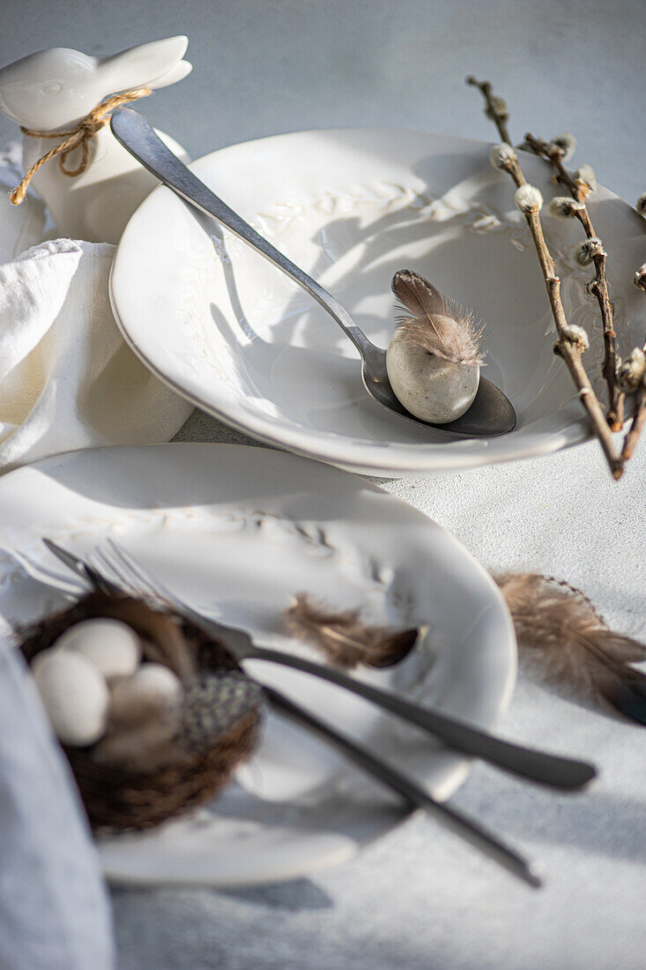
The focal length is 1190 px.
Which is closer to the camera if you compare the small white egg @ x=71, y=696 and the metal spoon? the small white egg
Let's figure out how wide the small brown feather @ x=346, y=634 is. 1.8 centimeters
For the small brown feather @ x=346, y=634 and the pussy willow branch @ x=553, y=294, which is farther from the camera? the pussy willow branch
